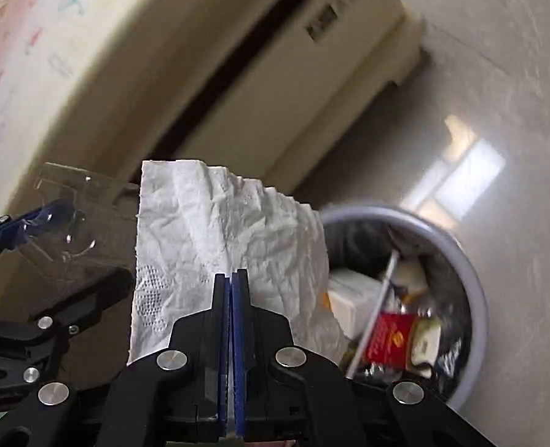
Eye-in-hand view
how much farther is the point at <400, 142> compared to the point at <217, 148>
(in cm) Format: JSON
Answer:
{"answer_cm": 12.7}
Could you estimate how far the point at <235, 276> is from the camera in cm? Format: JSON
Answer:
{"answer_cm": 11.6}
Tell me which of the point at <518, 181> and the point at <295, 226> is more distant from the lens. Format: JSON
Answer:
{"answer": "point at <518, 181>"}
From the camera, how far is the point at <106, 121> in cm? Format: JSON
Answer:
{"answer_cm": 30.4}
how far away is the point at <237, 149> from the camera in this shot
(in cm) Format: JSON
Answer:
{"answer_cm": 47.9}
Estimate the distance that separates the point at <235, 276> and the point at <217, 148>. (in cm) Format: JSON
Answer:
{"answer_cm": 36.1}
